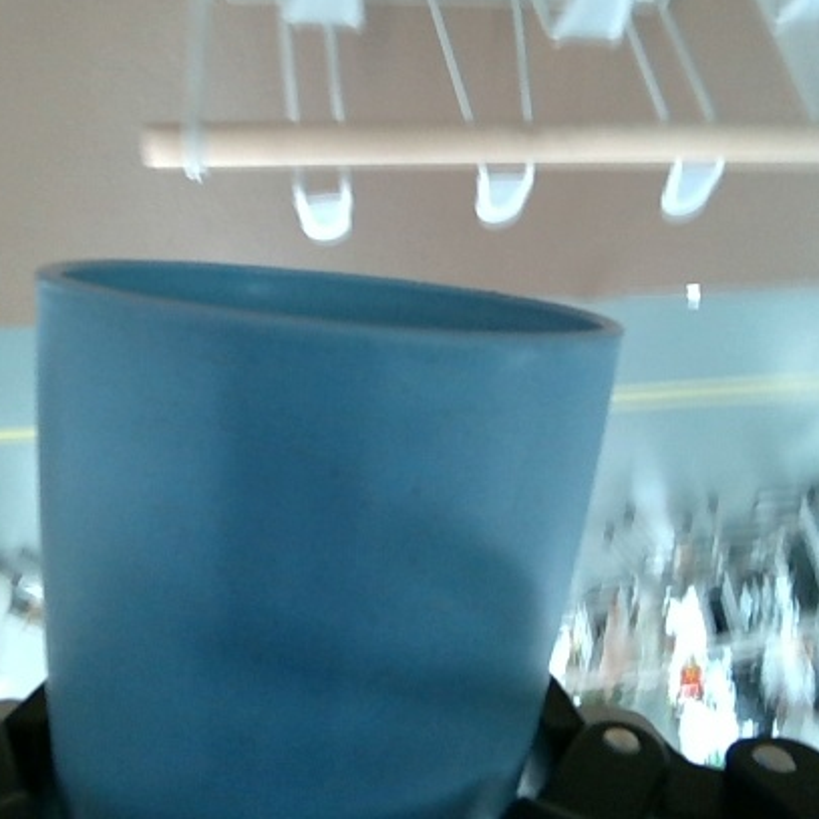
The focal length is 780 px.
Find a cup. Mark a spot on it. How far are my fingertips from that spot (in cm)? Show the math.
Where the fingertips would meet: pixel (313, 639), depth ≈ 16.4 cm
Cup: pixel (318, 477), depth ≈ 7.7 cm
Ahead = object depth - fingertip depth = 7.7 - 16.4 = -8.7 cm
Right of the fingertips ≈ 0.6 cm
Down from the fingertips ≈ -4.9 cm
Distance = √(ahead² + right² + down²) = √((-8.7)² + 0.6² + (-4.9)²) = 10.0 cm
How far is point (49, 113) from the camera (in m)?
0.443
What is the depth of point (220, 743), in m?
0.086
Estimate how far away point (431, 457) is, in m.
0.079
